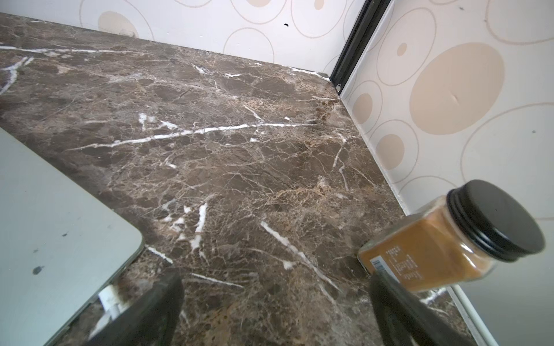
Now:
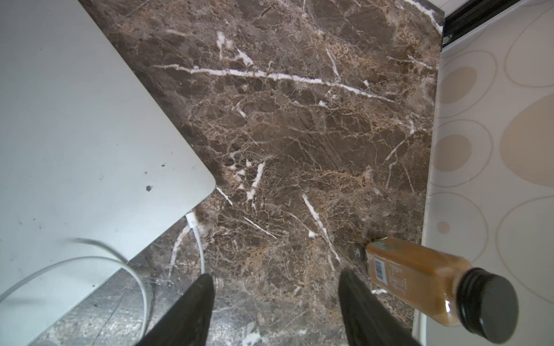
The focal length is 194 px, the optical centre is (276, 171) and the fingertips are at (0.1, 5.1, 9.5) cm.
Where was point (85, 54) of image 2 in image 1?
out of view
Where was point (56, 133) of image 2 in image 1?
out of view
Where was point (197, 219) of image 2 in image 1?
[121, 299]
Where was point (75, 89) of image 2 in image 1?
out of view
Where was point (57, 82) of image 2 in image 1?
out of view
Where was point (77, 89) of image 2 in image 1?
out of view
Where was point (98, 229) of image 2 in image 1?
out of view
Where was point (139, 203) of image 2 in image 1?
[22, 295]
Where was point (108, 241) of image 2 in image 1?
out of view
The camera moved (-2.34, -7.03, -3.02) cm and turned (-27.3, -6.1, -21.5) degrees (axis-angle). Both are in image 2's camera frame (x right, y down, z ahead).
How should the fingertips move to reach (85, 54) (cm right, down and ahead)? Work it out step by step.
Same point in image 1: out of view, so can't triangulate
Estimated depth ≈ 15.3 cm
Right of the camera ≈ -15.1 cm
Down from the camera ≈ -8.7 cm
Offset = (right, down, depth) - fingertips = (-15.1, -8.7, 15.3) - (0.1, 5.1, 9.5) = (-15.2, -13.8, 5.8) cm
Is that point where the fingertips would close? no
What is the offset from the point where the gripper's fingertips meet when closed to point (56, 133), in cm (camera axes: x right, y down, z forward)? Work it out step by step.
Same point in image 1: out of view, so can't triangulate
Estimated depth ≈ 14.4 cm
Right of the camera ≈ -16.4 cm
Down from the camera ≈ -2.6 cm
Offset = (right, down, depth) - fingertips = (-16.4, -2.6, 14.4) - (0.1, 5.1, 9.5) = (-16.5, -7.7, 4.9) cm
Is that point where the fingertips would close? no
